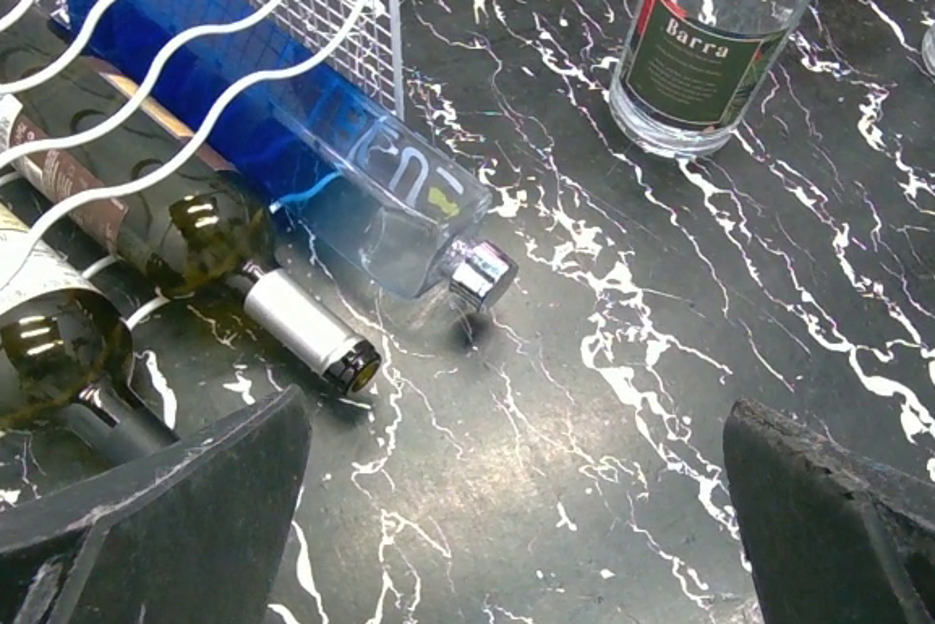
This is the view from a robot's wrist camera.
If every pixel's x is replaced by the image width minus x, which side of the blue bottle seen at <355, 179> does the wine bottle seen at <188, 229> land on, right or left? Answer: right
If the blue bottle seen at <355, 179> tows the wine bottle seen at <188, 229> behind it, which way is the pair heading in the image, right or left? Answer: right
